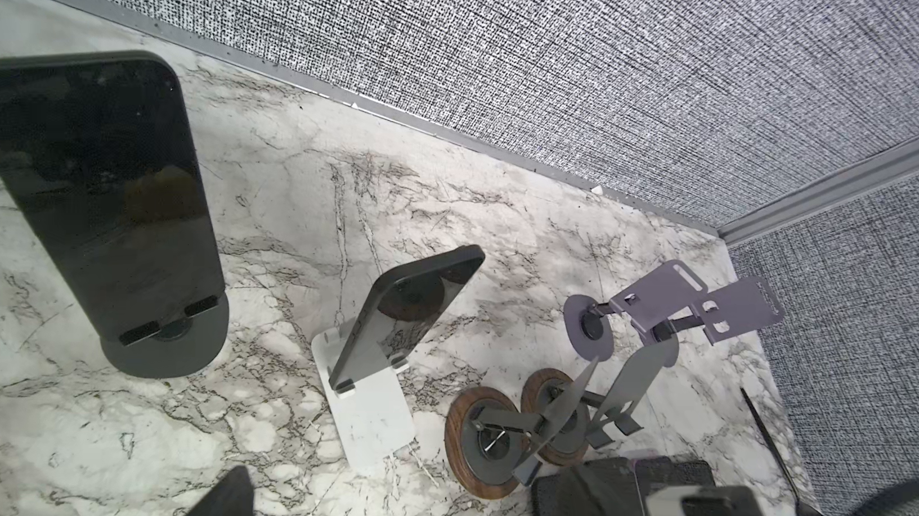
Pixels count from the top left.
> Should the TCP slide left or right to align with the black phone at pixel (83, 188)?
left
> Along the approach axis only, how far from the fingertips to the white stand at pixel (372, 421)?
approximately 6.8 in
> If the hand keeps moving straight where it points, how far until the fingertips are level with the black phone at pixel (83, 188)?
approximately 4.1 in
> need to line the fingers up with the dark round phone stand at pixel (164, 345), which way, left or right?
left
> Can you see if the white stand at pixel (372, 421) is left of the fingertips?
yes
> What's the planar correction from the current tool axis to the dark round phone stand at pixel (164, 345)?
6.9 in to the left; 3.3 in down
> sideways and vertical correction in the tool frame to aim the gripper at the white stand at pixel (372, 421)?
1.0 in to the left; 6.4 in down
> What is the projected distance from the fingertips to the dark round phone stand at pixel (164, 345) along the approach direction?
approximately 6.6 in
